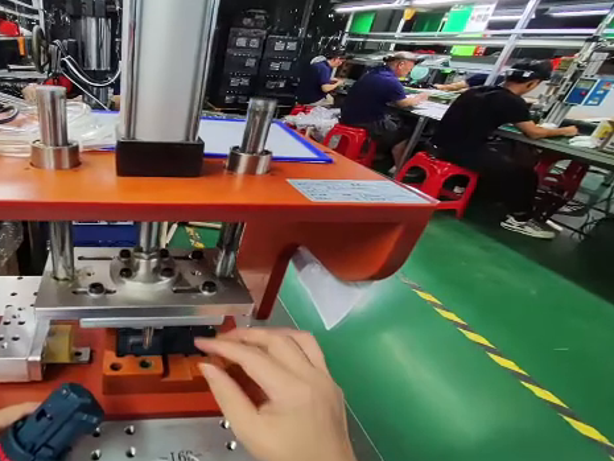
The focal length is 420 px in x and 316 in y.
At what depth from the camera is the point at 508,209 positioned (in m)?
3.247

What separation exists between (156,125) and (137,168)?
3.4 centimetres

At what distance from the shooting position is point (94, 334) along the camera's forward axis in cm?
36.5

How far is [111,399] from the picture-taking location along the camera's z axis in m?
0.316

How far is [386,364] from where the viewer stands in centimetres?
167.8

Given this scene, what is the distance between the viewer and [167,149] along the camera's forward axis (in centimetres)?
21.9

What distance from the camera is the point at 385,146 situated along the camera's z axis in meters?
3.609

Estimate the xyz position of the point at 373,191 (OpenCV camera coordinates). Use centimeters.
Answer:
(3.6, -3.1, 26.4)

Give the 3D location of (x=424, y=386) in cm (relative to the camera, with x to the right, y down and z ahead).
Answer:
(35.9, 68.1, 162.4)

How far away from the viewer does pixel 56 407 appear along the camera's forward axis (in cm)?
23.7

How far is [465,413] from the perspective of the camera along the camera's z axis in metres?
1.543

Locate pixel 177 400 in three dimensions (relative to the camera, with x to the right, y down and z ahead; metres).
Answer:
(-0.102, 0.181, 0.330)

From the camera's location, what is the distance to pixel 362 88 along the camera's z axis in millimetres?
3301
